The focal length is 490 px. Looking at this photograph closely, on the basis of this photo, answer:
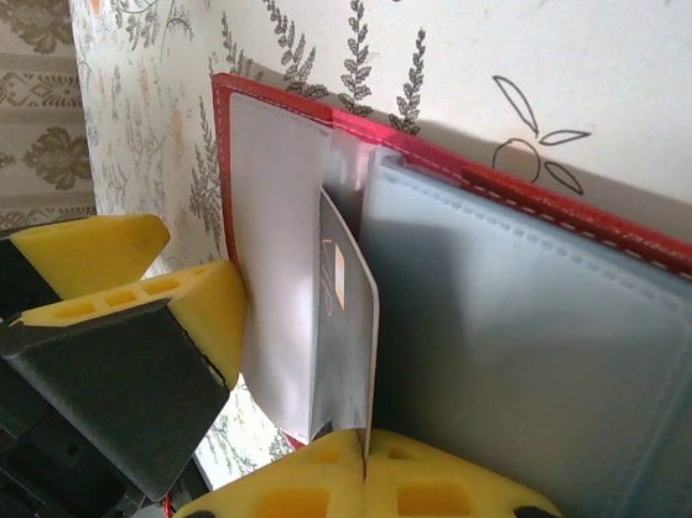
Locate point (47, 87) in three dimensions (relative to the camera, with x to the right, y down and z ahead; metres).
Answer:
(-0.314, -0.181, 0.515)

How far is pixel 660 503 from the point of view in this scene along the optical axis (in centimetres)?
5.6

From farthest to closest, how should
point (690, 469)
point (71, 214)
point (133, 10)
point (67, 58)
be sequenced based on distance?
1. point (71, 214)
2. point (67, 58)
3. point (133, 10)
4. point (690, 469)

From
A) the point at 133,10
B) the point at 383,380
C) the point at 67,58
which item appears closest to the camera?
the point at 383,380

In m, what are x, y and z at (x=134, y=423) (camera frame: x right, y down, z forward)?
(-0.056, 0.044, 0.127)

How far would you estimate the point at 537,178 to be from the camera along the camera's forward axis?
2.73 inches

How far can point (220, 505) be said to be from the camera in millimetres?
64

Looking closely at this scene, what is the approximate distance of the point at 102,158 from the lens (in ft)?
1.375

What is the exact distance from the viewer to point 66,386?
0.380ft

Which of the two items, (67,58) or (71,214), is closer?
(67,58)

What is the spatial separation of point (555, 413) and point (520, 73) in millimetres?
48

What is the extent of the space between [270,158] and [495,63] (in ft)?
0.230

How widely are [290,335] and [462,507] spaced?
3.07 inches

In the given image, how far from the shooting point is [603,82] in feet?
0.195

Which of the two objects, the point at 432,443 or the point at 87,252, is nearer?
the point at 432,443

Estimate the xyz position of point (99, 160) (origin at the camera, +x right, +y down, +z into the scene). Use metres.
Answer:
(-0.219, -0.088, 0.434)

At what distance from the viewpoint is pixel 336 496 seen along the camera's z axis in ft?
0.218

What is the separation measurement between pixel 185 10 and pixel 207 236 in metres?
0.087

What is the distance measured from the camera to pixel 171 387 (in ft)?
0.434

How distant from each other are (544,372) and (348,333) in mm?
43

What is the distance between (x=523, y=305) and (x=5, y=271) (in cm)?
21.9

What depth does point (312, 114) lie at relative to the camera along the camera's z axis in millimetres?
108

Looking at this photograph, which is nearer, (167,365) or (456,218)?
(456,218)
